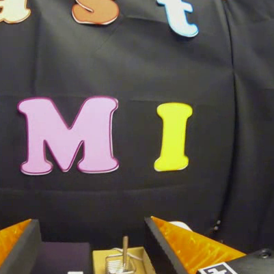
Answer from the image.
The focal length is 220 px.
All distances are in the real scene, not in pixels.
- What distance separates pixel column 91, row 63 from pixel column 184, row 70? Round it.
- 0.41 m.
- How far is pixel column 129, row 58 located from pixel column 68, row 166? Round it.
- 0.54 m.
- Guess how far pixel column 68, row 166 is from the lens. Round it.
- 0.79 m.
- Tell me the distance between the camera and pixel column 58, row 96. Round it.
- 0.77 m.
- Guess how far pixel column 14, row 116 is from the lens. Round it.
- 0.72 m.
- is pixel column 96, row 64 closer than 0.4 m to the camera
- No.
